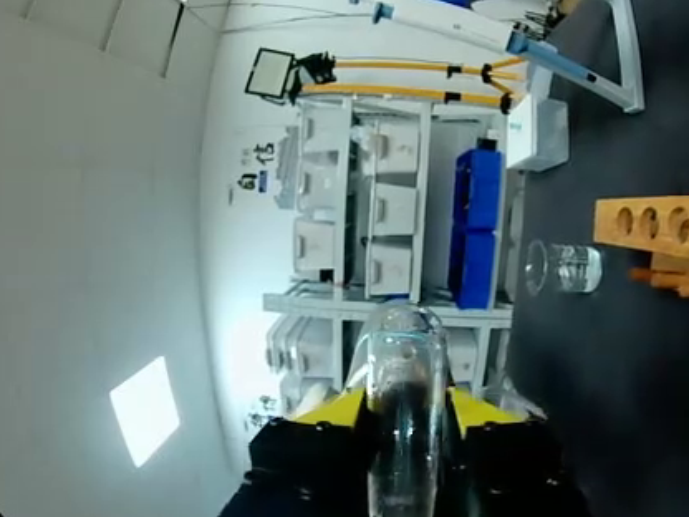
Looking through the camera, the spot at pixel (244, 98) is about 242.1 centimeters away.
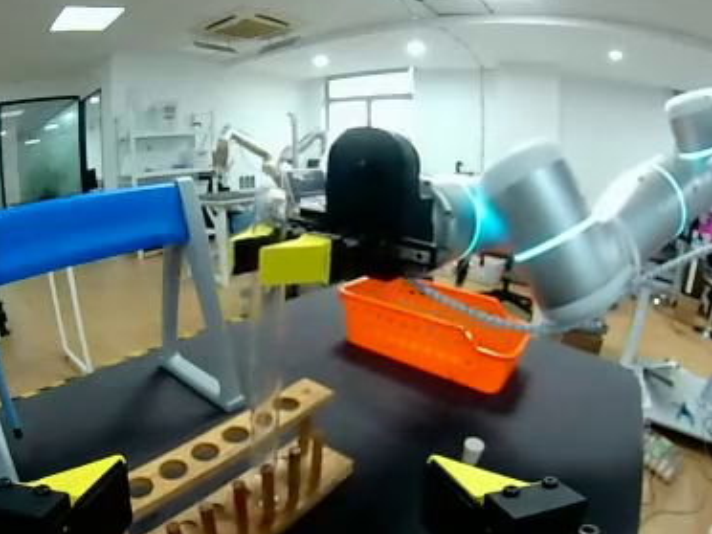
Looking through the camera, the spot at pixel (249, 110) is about 548.8 centimeters away.
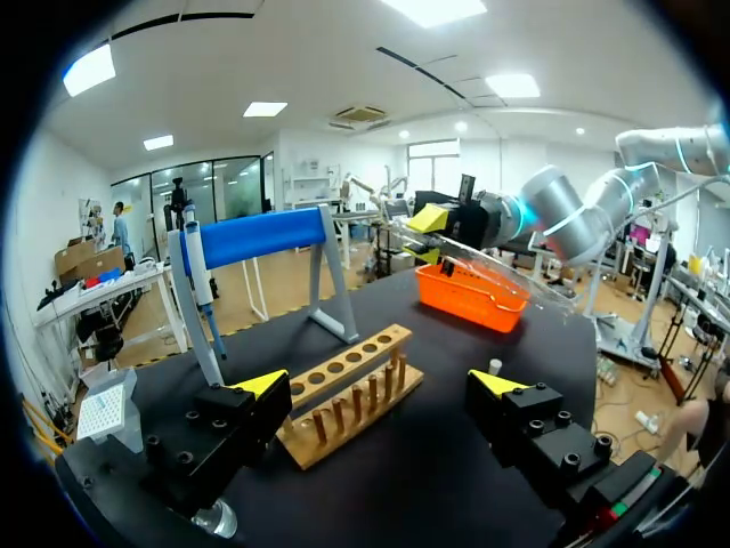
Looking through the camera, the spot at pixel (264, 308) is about 190.8 centimeters away.
